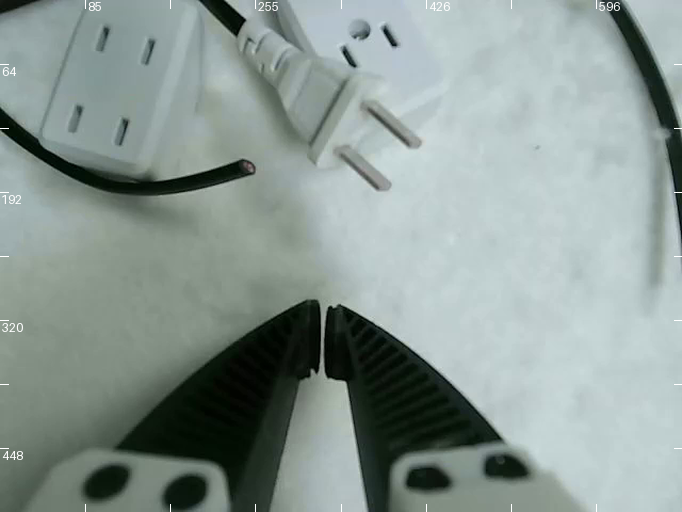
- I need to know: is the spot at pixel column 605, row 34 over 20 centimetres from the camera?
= No
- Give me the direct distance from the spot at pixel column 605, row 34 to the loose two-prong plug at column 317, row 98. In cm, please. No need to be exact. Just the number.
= 9
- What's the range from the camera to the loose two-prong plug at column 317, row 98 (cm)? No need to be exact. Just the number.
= 12
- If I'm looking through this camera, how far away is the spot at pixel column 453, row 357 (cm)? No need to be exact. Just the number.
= 13
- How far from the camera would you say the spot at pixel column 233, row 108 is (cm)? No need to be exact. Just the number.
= 14
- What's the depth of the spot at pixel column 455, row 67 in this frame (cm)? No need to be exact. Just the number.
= 14
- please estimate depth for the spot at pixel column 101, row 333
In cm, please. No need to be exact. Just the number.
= 13
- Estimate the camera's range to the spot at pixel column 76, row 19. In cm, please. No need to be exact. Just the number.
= 14
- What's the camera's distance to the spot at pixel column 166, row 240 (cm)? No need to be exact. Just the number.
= 13
